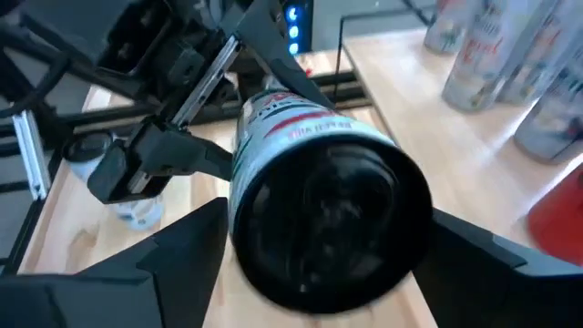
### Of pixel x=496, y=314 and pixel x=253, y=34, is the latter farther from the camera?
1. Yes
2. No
1

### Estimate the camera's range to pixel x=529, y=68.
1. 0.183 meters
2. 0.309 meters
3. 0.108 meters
2

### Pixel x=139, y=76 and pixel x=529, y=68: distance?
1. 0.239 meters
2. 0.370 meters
2

